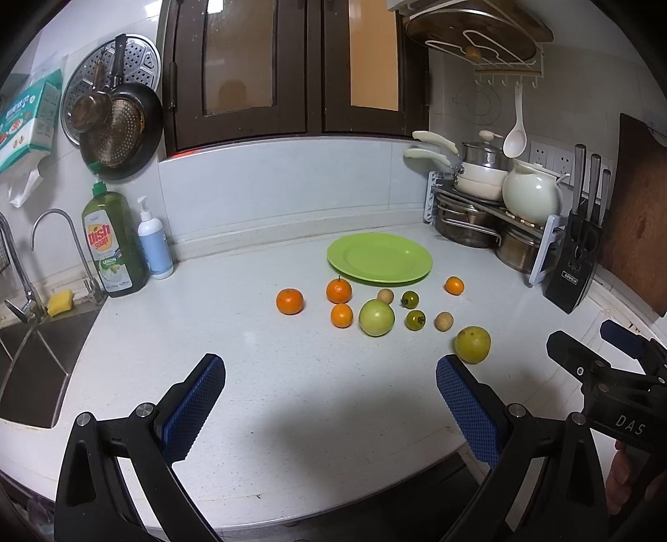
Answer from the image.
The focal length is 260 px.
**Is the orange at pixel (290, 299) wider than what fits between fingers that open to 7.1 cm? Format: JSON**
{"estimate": false}

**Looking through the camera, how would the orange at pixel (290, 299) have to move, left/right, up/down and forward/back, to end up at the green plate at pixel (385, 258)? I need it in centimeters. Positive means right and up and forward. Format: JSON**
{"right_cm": 17.6, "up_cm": 7.7, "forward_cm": 15.8}

